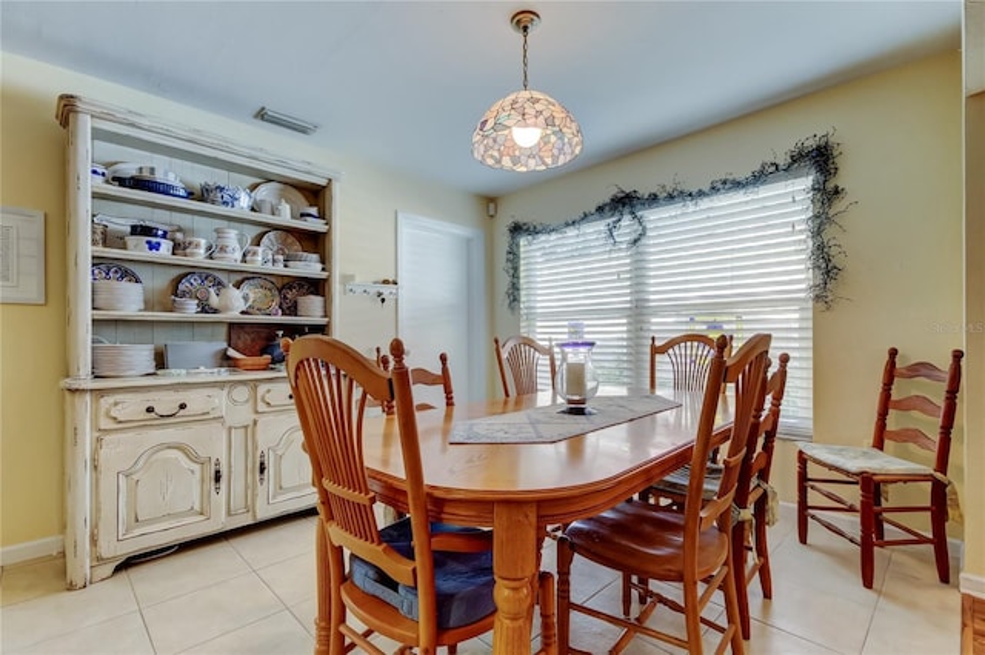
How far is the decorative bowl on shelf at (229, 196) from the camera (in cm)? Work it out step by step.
Edges: (200, 192), (251, 200)
Real size ~ 30.6 cm
Size in pixels = sqrt((251 - 200)**2 + (200 - 192)**2) = 52 px
Focal length ~ 460 px
Distance = focal length * real size / size in pixels = 460 * 30.6 / 52 = 270.7 cm
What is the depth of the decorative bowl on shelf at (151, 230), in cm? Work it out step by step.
Edges: (129, 228), (168, 232)
Real size ~ 20.9 cm
Size in pixels = sqrt((168 - 129)**2 + (232 - 228)**2) = 39 px
Distance = focal length * real size / size in pixels = 460 * 20.9 / 39 = 246.5 cm
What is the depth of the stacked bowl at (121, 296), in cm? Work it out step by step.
Edges: (92, 295), (144, 297)
Real size ~ 26.1 cm
Size in pixels = sqrt((144 - 92)**2 + (297 - 295)**2) = 52 px
Distance = focal length * real size / size in pixels = 460 * 26.1 / 52 = 230.9 cm
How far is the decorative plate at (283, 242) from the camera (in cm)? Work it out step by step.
Edges: (258, 241), (303, 252)
Real size ~ 31.0 cm
Size in pixels = sqrt((303 - 258)**2 + (252 - 241)**2) = 46 px
Distance = focal length * real size / size in pixels = 460 * 31.0 / 46 = 310.0 cm
